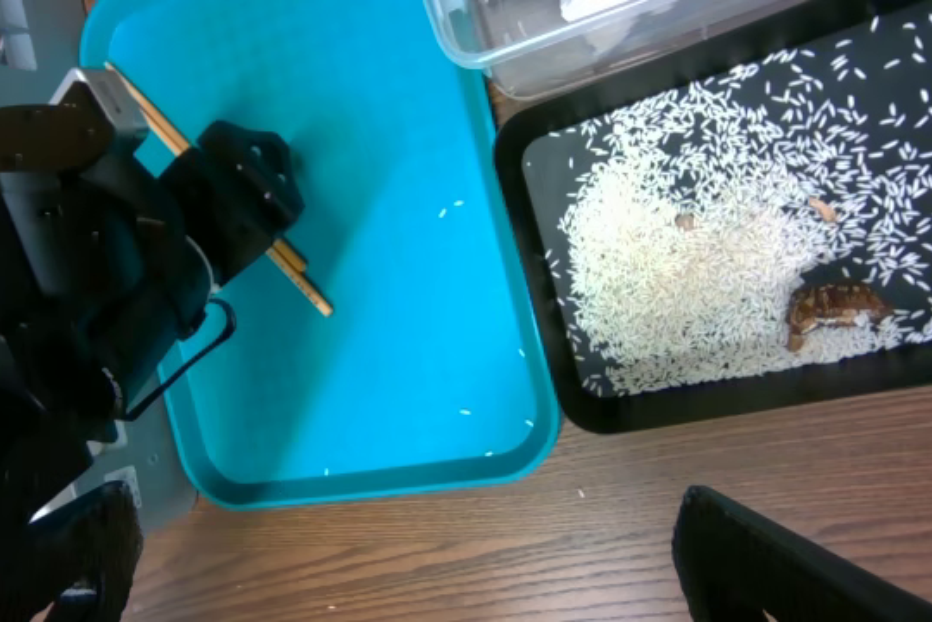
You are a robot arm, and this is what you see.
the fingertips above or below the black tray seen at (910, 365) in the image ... Below.
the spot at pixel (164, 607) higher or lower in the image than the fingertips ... Lower.
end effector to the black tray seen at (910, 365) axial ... 0.17 metres.
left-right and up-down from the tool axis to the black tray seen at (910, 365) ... Right: 0.25 metres and down: 0.07 metres.
